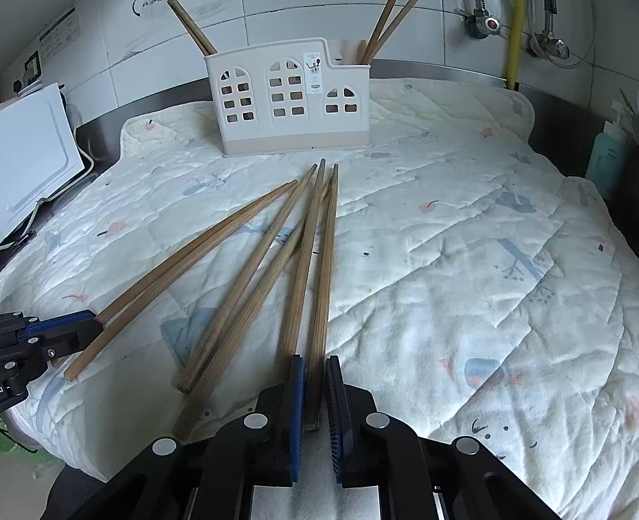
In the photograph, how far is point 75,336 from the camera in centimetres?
12.6

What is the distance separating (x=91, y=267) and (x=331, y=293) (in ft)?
0.684

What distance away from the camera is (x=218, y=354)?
0.414 feet

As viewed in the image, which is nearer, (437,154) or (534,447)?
(534,447)

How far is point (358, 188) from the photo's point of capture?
25.4 centimetres

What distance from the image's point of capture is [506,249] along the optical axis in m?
0.177

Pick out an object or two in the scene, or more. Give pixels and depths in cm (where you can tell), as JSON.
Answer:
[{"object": "holder", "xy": [292, 105], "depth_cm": 31.2}, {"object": "white appliance", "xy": [10, 167]}]

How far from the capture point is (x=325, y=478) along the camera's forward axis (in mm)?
84

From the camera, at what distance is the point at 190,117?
1.532ft

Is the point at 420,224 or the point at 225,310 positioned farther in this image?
the point at 420,224

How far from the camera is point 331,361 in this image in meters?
0.114

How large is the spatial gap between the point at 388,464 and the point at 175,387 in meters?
0.104

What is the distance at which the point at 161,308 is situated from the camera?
0.522ft

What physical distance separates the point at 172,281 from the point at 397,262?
14.3 cm

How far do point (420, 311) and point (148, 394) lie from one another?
0.142 metres

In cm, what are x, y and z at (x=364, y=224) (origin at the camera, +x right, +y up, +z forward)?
(3.2, 2.6, 20.8)

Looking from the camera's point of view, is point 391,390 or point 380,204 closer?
point 391,390

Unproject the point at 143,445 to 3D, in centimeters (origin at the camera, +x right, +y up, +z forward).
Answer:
(-7.7, -7.8, 9.2)
